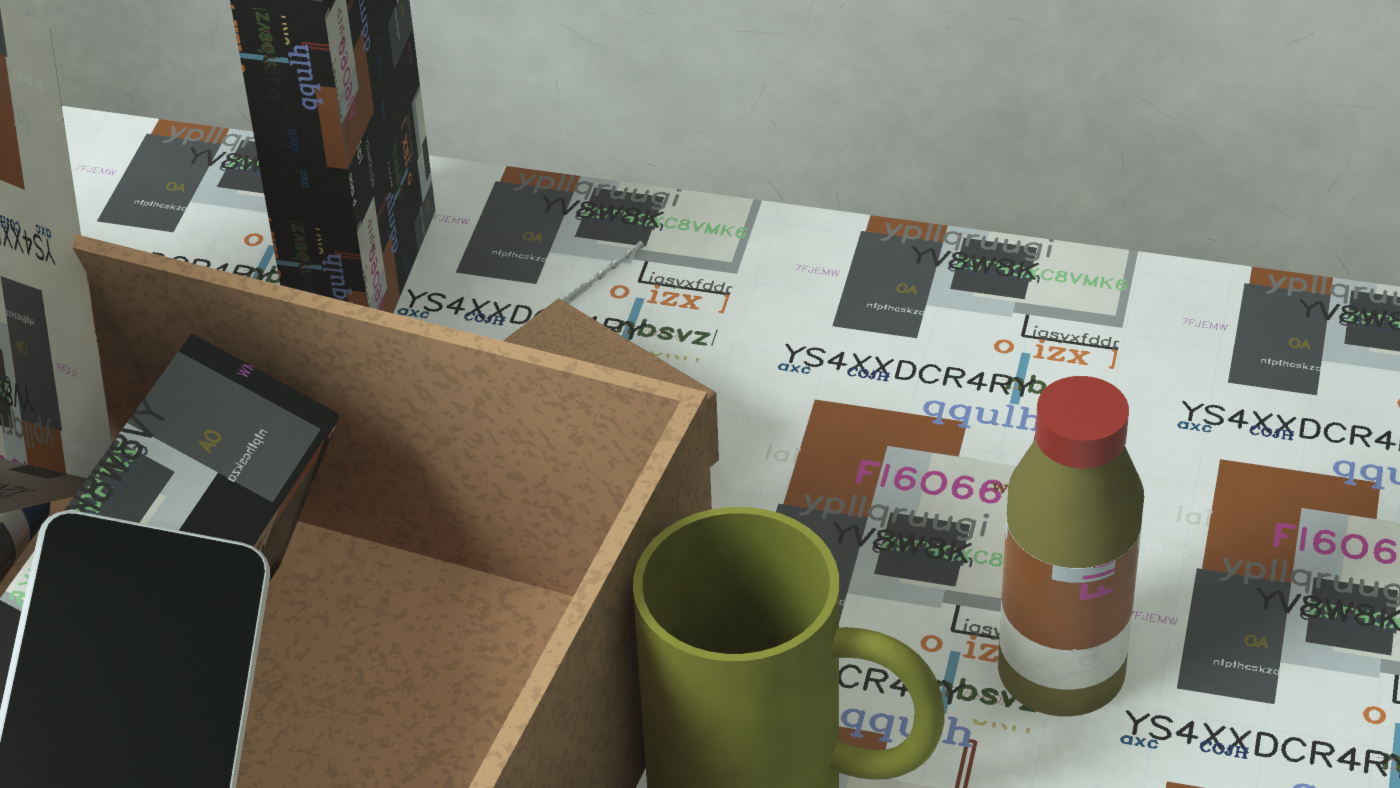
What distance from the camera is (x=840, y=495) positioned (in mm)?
1142

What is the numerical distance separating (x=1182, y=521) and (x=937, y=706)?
0.606 feet

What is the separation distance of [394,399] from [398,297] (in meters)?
0.164

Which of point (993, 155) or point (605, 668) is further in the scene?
point (993, 155)

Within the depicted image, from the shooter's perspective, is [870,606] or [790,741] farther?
[870,606]

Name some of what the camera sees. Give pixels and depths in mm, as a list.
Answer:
- mug [765,694]: 963 mm

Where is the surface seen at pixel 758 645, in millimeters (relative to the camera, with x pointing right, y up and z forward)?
(20, -87, 1041)

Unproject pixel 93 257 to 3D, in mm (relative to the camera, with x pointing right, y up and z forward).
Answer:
(-216, 49, 1075)

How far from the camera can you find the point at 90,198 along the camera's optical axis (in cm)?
127.8

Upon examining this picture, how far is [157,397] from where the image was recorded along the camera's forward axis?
1.027 metres

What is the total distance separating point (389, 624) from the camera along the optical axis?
3.607ft

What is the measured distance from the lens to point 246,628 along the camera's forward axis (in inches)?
38.16

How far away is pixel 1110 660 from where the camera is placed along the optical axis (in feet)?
3.442

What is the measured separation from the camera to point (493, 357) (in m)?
1.031

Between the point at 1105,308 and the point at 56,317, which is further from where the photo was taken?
the point at 1105,308

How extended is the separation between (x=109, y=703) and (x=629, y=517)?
174 millimetres

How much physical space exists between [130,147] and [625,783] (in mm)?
422

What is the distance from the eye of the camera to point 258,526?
1010mm
